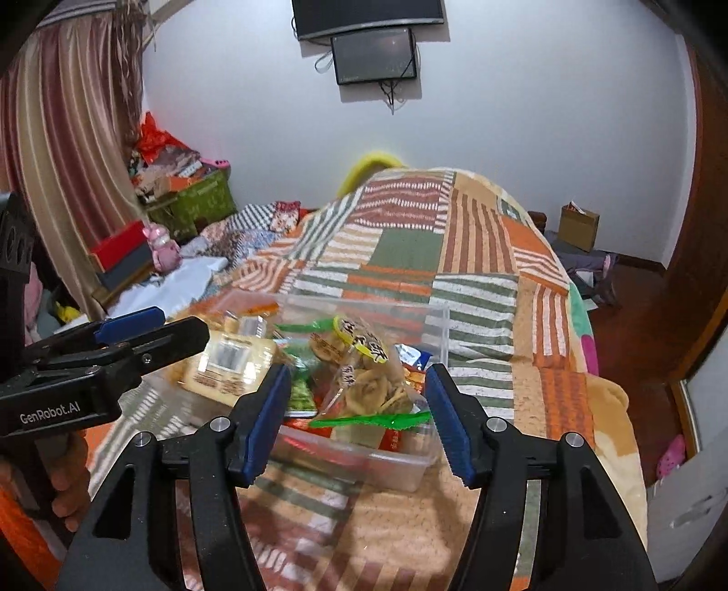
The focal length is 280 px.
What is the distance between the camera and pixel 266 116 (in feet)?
4.353

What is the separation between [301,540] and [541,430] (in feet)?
0.732

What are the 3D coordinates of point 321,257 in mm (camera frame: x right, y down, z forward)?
(-58, -75, 473)

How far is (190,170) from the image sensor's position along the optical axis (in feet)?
4.810

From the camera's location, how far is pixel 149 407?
10.47 inches

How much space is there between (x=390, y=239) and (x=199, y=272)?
2.209ft

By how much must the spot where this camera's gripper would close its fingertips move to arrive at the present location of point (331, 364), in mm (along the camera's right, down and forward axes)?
(-18, 5, 56)

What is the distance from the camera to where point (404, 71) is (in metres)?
0.972

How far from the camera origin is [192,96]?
1264 millimetres

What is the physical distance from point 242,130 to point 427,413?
1.845 meters

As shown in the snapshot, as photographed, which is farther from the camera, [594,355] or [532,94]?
[532,94]

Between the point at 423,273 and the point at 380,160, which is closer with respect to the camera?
the point at 423,273

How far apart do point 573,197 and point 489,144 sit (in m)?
0.592

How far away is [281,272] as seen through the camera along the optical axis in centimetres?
43.8

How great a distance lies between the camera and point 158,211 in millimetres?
1337

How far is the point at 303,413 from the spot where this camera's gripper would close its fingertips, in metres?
0.081

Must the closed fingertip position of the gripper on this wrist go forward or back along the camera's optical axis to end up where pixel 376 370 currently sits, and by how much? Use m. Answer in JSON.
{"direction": "forward", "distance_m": 0.020}

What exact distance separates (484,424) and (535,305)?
0.351 m

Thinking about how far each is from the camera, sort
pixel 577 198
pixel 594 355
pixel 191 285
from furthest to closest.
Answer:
pixel 577 198, pixel 191 285, pixel 594 355

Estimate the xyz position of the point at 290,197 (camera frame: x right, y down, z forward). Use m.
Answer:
(-0.414, -0.662, 1.658)

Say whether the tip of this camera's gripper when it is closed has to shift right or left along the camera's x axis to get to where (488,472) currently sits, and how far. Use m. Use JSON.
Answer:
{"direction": "right", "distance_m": 0.035}

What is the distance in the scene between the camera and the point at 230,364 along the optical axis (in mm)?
182

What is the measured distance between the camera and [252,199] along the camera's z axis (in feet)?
5.652

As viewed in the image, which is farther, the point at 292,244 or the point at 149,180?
the point at 149,180

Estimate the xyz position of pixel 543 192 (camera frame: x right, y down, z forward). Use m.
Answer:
(1.034, -0.608, 1.218)

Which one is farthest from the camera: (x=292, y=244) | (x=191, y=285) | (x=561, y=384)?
(x=191, y=285)

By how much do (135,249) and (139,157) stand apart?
1.105 metres
